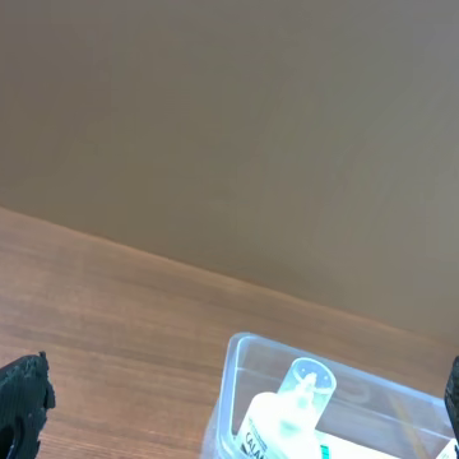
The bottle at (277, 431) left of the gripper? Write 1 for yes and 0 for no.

0

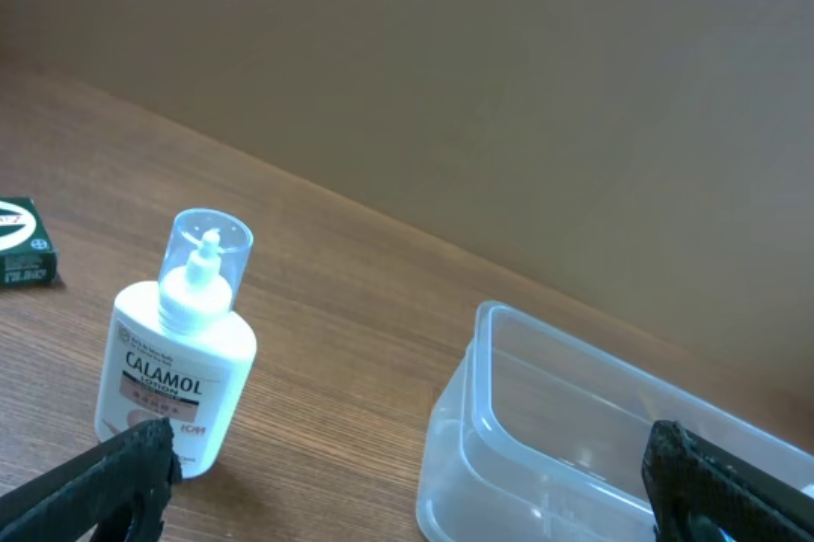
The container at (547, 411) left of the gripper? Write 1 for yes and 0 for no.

0

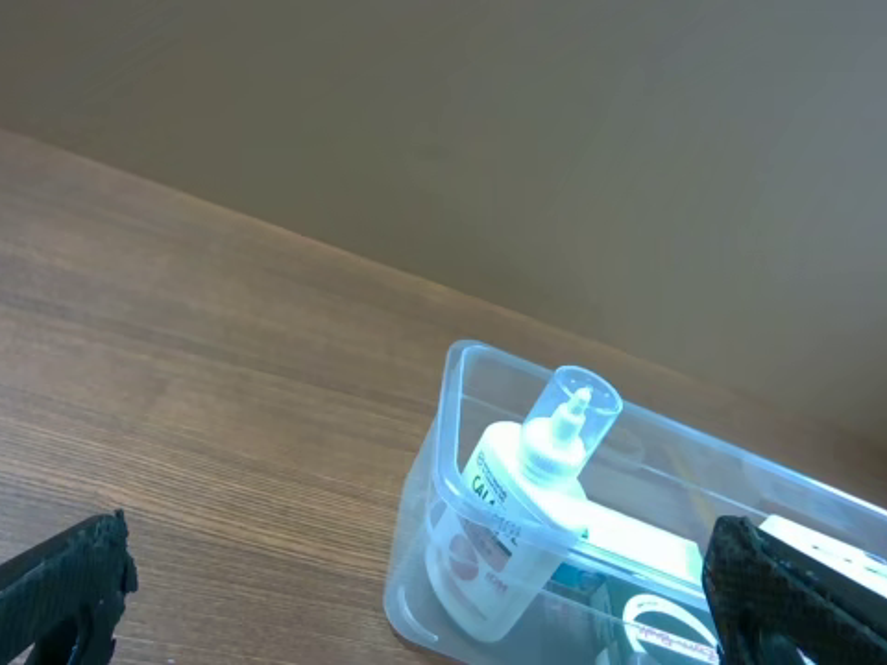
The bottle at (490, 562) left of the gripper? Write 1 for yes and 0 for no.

0

